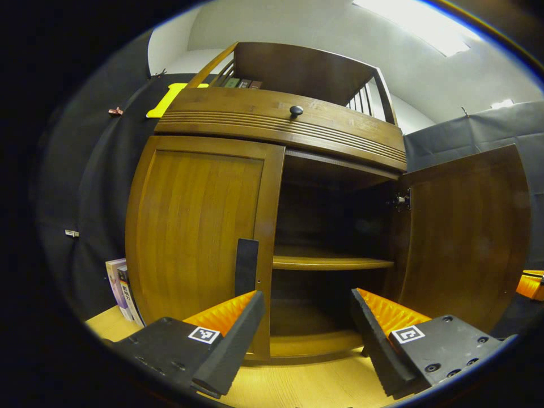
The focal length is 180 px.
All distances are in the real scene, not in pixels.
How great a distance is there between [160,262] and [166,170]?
0.566 feet

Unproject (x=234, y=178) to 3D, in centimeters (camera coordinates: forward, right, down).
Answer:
(28.3, -6.1, -4.5)

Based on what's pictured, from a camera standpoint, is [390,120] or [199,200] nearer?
[199,200]

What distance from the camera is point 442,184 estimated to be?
20.9 centimetres

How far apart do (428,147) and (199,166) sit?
4.405 ft

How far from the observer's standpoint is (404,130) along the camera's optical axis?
1466 millimetres

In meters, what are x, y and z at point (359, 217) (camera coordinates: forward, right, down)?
(0.501, 0.264, 0.046)

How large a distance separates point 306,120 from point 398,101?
7.680ft

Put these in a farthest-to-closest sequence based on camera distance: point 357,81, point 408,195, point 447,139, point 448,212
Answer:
point 447,139 → point 357,81 → point 408,195 → point 448,212

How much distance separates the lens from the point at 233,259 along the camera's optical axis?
26.7 cm

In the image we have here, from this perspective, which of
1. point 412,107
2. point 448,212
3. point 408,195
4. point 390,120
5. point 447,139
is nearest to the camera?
point 448,212

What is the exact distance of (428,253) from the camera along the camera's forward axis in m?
0.220

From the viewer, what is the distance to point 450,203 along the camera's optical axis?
19.2cm

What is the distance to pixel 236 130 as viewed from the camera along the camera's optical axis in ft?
0.965

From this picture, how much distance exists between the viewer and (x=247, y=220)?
27.7 cm

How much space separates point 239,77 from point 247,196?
2.394 feet

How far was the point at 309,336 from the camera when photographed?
0.369m

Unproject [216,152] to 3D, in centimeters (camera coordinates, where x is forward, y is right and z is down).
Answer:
(28.4, -9.5, -9.6)

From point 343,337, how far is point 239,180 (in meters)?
0.520

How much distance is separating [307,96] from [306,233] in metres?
0.712

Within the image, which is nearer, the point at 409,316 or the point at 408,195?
the point at 409,316

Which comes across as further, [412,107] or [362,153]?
[412,107]

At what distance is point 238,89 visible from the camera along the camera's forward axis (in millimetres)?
316
